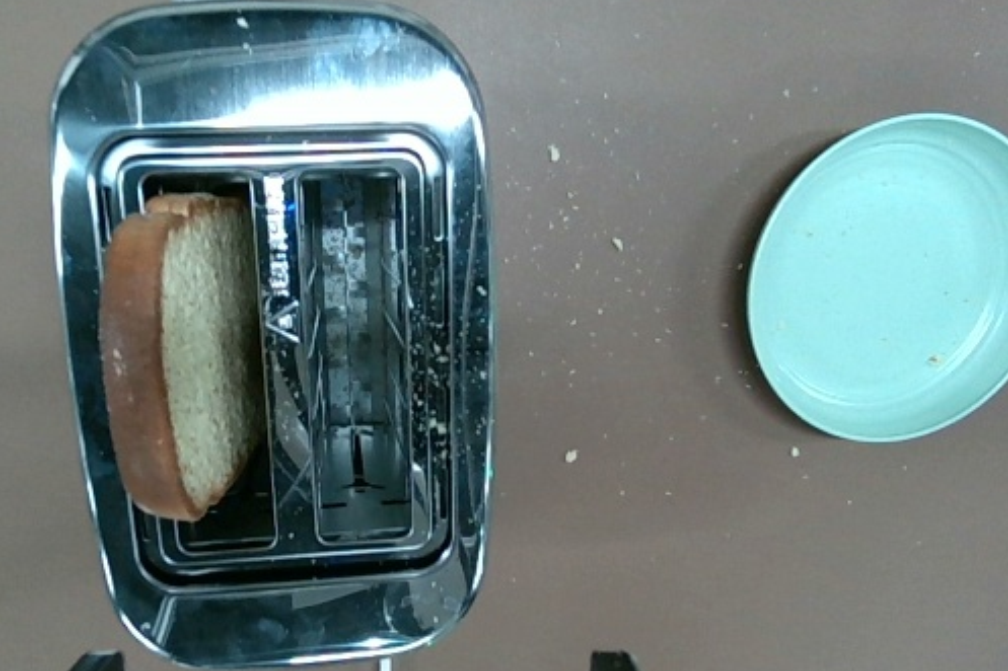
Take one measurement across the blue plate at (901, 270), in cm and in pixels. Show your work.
Physical size ≈ 19.7 cm
Edge pixels: (900, 118), (900, 438)
Apparent size = 438 - 118 = 320 px
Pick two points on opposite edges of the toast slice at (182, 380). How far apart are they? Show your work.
Physical size ≈ 10.6 cm
Edge pixels: (171, 195), (191, 518)
Apparent size = √((191 - 171)² + (518 - 195)²) = 324 px
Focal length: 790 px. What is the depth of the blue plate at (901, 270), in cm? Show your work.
Distance from the camera = focal length · physical size / apparent size = 790 · 19.7 / 320 = 48.6 cm
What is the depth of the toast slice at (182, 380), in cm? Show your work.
Distance from the camera = focal length · physical size / apparent size = 790 · 10.6 / 324 = 25.8 cm
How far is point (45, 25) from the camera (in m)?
0.409
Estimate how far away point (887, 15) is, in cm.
45.4
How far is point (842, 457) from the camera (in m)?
0.516
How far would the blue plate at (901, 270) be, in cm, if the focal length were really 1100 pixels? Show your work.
Distance from the camera = focal length · physical size / apparent size = 1100 · 19.7 / 320 = 67.7 cm
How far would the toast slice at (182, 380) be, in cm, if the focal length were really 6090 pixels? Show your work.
Distance from the camera = focal length · physical size / apparent size = 6090 · 10.6 / 324 = 199.2 cm
